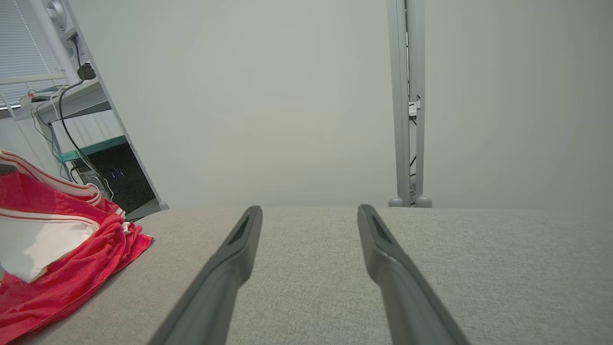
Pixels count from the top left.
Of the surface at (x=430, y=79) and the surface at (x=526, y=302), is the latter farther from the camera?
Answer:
No
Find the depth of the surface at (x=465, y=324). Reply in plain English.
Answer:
17.8 centimetres.
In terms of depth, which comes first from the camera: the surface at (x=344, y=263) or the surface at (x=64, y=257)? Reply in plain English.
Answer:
Should be the surface at (x=344, y=263).
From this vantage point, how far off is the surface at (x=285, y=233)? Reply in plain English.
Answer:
Depth: 35.5 centimetres.
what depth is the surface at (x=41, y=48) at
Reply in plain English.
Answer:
It's about 160.4 centimetres away.
